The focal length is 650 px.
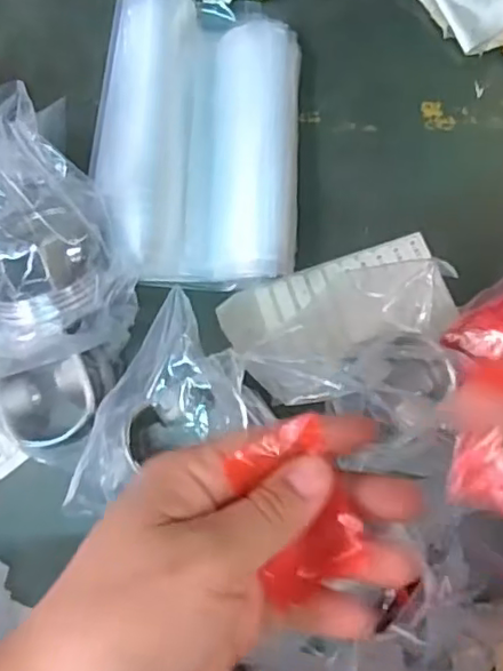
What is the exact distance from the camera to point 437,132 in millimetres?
475

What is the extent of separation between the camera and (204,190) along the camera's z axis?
18.46 inches

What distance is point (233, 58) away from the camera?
480mm

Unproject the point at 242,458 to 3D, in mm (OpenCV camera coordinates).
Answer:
(-3, 45, 245)

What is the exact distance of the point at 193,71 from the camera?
0.48 m

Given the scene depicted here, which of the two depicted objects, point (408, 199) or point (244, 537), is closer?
point (244, 537)

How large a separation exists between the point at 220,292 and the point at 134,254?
6.7cm

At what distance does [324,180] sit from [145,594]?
34.4 centimetres

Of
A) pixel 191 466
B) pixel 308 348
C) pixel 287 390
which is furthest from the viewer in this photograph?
pixel 308 348

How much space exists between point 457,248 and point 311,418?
0.25m

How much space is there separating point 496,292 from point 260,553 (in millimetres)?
273

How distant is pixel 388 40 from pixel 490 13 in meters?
0.08

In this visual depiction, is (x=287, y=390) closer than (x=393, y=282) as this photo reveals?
Yes

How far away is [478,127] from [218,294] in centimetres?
23.1

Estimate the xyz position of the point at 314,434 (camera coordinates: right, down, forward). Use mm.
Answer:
(24, 38, 254)

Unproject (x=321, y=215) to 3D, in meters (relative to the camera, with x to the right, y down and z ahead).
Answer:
(0.051, -0.087, 0.469)

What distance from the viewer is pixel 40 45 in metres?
0.52

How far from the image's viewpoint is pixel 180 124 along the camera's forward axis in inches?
18.39

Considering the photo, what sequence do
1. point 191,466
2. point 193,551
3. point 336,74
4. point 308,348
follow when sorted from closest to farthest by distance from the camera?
point 193,551, point 191,466, point 308,348, point 336,74

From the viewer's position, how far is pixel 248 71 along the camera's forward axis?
0.47 meters

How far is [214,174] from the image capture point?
0.47m

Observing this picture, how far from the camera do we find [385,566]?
9.27 inches

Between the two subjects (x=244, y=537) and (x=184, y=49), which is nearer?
(x=244, y=537)
